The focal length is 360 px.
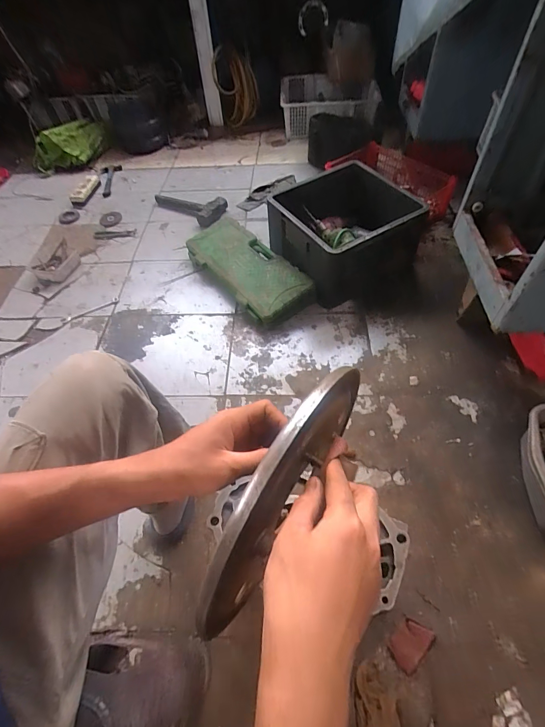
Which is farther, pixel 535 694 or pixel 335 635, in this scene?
pixel 535 694

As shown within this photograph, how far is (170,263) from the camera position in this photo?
1246mm

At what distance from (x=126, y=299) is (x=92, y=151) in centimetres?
85.1

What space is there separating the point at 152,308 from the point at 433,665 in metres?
1.10

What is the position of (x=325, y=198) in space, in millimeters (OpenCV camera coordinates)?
(173, -534, 1158)

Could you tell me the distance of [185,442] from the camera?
0.31 m

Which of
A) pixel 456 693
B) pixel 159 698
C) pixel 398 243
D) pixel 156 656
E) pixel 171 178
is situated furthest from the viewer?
pixel 171 178

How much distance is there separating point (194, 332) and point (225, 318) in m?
0.11

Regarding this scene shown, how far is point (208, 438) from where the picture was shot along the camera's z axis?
0.30 metres

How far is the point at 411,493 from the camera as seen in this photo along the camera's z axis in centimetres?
78.6

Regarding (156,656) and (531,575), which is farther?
(531,575)

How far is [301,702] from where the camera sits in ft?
0.58

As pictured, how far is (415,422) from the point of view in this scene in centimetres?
88.8

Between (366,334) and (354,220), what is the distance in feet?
1.46

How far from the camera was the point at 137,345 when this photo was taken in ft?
3.47

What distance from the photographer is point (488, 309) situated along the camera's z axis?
2.695 ft

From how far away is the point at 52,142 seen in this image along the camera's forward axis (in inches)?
58.20

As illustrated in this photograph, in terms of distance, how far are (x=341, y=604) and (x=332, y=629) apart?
0.01 metres

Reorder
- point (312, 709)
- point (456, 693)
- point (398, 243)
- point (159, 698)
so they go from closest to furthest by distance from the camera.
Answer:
1. point (312, 709)
2. point (159, 698)
3. point (456, 693)
4. point (398, 243)

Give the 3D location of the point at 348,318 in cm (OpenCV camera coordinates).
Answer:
(23.8, -14.2, 111.6)

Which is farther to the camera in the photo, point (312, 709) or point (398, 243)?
point (398, 243)

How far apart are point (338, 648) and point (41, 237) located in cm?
153.5

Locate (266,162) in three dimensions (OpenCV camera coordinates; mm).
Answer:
(-27, -952, 1692)
